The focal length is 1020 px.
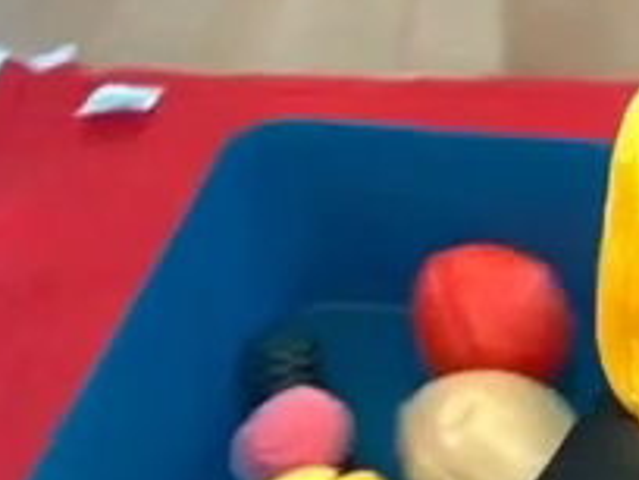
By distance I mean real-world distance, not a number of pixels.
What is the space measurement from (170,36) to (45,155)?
107 millimetres

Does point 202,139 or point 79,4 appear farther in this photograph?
point 79,4

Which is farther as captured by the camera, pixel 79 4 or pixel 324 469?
pixel 79 4

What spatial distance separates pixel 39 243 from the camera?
38.5 cm

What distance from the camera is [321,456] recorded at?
26.7cm

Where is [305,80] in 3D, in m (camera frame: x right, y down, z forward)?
(-0.004, -0.070, 0.464)

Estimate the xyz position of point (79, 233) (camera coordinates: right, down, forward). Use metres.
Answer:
(-0.080, -0.002, 0.387)

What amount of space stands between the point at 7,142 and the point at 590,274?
245 mm

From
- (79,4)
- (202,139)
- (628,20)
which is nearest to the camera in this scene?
(202,139)

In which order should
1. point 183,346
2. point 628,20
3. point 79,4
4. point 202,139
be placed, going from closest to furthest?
point 183,346 → point 202,139 → point 628,20 → point 79,4

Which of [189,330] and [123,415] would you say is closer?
[123,415]

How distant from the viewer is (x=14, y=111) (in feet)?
1.497

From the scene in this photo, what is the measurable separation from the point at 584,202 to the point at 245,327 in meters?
0.106

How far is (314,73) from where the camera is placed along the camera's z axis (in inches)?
18.44

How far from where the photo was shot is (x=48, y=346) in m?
0.342

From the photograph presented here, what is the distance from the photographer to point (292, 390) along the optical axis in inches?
10.97

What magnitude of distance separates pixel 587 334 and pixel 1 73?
0.290 m

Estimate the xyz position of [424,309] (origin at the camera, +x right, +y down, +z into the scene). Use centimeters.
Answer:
(3.0, 1.9, 28.8)

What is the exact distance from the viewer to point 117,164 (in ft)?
1.376

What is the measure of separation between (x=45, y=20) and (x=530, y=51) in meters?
0.231

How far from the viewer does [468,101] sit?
437 mm

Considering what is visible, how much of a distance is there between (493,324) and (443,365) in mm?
19

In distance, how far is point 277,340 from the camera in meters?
0.306
